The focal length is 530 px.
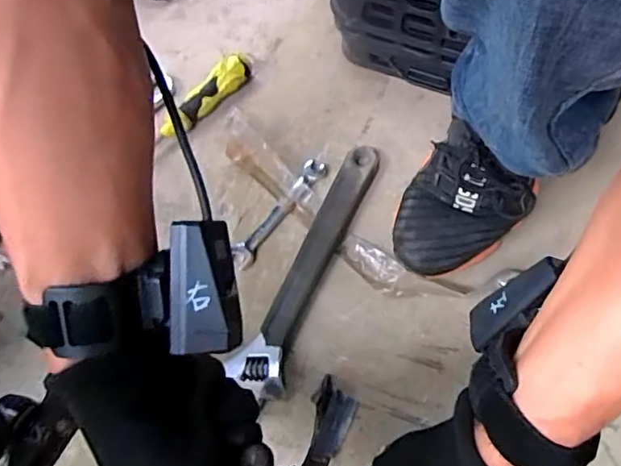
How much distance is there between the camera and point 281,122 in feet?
1.908

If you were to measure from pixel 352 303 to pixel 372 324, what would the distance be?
27 millimetres

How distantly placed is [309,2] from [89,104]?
0.464 m

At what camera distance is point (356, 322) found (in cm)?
48.4

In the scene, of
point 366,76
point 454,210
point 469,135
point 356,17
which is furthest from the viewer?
point 366,76

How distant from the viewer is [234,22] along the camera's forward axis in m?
0.655

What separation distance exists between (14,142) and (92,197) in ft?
0.123

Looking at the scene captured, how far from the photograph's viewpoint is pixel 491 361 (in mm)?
246

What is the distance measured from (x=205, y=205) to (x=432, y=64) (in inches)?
12.86

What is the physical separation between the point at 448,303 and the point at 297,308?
135 millimetres

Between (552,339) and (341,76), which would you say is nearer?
(552,339)

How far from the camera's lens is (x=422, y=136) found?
542mm

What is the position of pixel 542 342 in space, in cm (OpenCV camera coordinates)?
(10.5, 4.9, 22.9)

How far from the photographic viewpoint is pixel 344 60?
1.964 ft

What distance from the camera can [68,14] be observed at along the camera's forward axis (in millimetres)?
243

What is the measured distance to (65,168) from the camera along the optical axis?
10.10 inches

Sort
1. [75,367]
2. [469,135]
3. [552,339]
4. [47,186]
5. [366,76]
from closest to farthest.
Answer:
[552,339]
[47,186]
[75,367]
[469,135]
[366,76]

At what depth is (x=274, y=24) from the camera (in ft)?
2.110

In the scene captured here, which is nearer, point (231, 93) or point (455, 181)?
point (455, 181)

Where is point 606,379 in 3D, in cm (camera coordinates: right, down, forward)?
(12.1, 6.0, 20.4)

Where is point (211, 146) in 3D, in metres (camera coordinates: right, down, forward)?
(-0.100, -0.093, 0.588)

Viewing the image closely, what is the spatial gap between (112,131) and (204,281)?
3.33 inches

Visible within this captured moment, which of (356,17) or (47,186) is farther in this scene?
(356,17)
